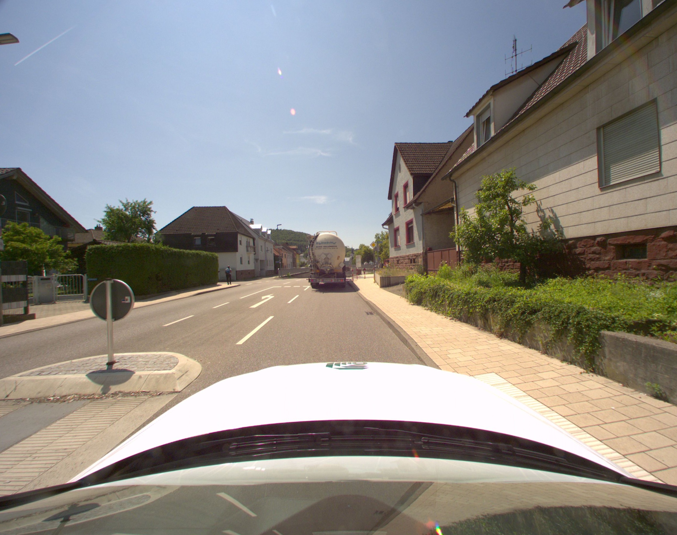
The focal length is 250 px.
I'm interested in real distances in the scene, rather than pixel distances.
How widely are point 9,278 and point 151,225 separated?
59.6 feet

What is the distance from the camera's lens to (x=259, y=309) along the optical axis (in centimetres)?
960

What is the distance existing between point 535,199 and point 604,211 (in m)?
1.87

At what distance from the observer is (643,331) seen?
305 cm

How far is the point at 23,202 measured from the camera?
1960 centimetres

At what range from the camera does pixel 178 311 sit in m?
9.27

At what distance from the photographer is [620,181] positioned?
5.12 metres

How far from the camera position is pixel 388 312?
7652 mm

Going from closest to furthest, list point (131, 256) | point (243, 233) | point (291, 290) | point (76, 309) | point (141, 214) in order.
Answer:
1. point (76, 309)
2. point (131, 256)
3. point (291, 290)
4. point (141, 214)
5. point (243, 233)

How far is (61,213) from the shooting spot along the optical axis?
71.0ft

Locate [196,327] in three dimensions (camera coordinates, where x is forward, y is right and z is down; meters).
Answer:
(6.60, -3.81, 1.59)

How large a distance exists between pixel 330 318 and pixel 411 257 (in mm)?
12225

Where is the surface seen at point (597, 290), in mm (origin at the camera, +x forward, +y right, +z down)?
(4817, 4828, 455)

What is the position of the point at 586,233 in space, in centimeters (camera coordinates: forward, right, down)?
(585, 562, -74)

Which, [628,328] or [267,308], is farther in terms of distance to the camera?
[267,308]

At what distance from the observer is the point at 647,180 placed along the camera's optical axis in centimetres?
470

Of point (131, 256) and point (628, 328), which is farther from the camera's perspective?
point (131, 256)

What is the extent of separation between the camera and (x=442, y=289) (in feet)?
23.1

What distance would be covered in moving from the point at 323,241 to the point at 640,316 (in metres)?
13.9

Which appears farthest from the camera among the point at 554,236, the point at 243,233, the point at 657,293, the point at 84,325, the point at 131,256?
the point at 243,233

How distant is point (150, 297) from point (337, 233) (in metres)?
11.0

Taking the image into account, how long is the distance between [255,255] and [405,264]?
117 feet
